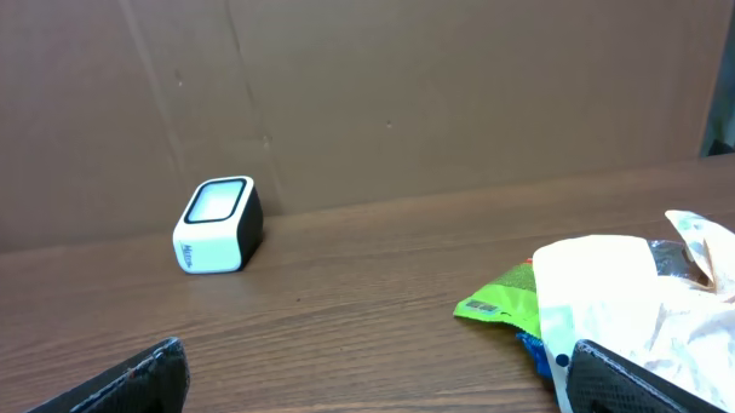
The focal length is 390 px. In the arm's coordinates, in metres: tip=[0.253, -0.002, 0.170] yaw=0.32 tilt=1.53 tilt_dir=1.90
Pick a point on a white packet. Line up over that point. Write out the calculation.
White packet: pixel (632, 302)
Going straight down, the gripper lands: below the picture
Gap right in the picture ≈ 0.140 m
Gap up in the picture ≈ 0.117 m
Picture right, in the arm's axes = (cos(yaw), sin(yaw)) = (cos(0.32), sin(0.32)) = (0.949, 0.315)
Picture up, in the arm's axes = (-sin(yaw), cos(yaw)) = (-0.315, 0.949)
Move = gap right · picture right + gap up · picture up = 0.140 · (0.949, 0.315) + 0.117 · (-0.315, 0.949) = (0.096, 0.155) m
Goal = tip + move = (0.253, -0.002) + (0.096, 0.155) = (0.349, 0.153) m
Length of the move = √(0.096² + 0.155²) = 0.182 m
Lined up already (within 0.02 m)? 0.182 ≥ 0.02, so no
